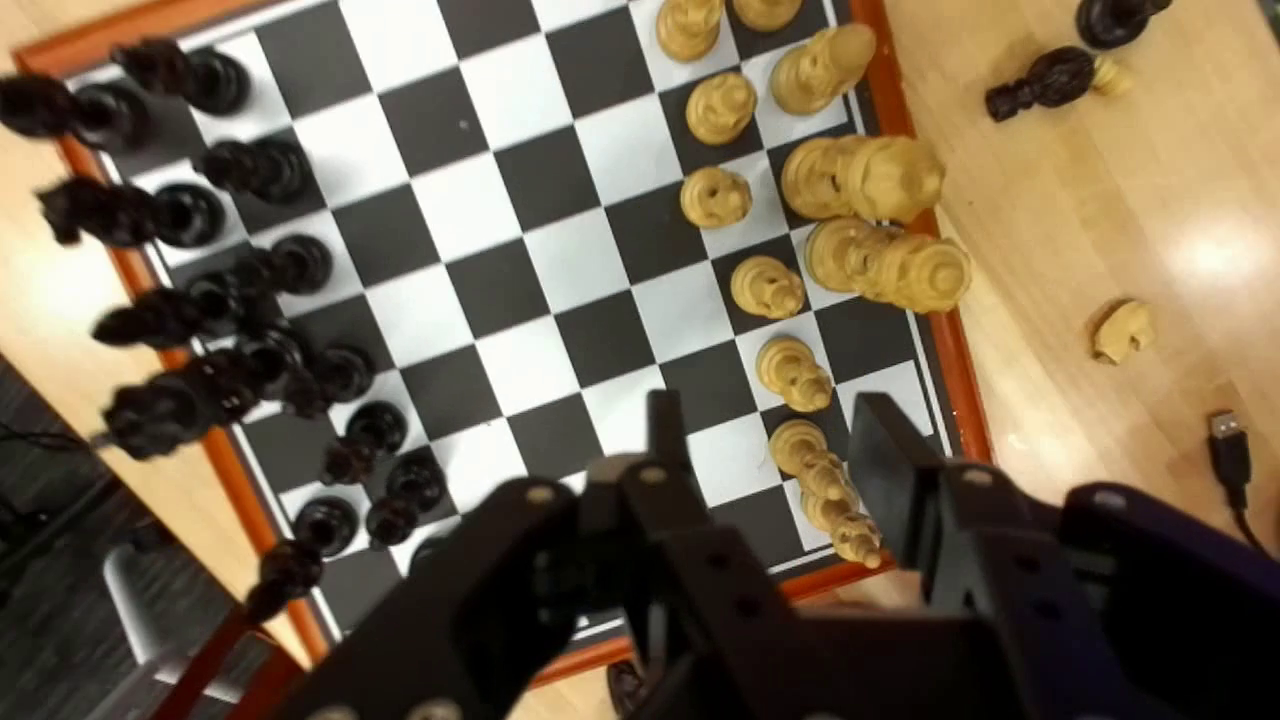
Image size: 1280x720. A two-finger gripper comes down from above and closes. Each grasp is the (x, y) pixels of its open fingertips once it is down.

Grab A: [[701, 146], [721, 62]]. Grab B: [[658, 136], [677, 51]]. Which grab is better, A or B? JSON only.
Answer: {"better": "A", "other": "misses"}

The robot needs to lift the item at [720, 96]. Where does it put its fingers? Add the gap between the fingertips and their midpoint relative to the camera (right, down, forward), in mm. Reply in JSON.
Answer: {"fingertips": [[711, 150], [719, 62]], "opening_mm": 35, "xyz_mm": [32, -109, 313]}

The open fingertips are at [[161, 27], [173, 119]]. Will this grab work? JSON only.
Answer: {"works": true}

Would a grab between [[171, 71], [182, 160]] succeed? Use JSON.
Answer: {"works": false, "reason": "finger_hits_object"}

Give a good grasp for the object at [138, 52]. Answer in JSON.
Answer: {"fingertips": [[190, 129], [204, 23]]}

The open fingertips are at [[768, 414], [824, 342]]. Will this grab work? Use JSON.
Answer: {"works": true}

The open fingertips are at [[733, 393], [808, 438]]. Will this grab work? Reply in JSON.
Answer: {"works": false, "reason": "slips"}

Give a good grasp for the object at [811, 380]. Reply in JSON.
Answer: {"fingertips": [[762, 429], [836, 331]]}

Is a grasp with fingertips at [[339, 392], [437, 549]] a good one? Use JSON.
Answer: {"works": false, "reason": "blocked"}

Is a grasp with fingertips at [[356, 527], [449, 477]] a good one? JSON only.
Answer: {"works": true}

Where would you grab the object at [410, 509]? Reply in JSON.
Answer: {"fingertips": [[340, 417], [421, 533]]}

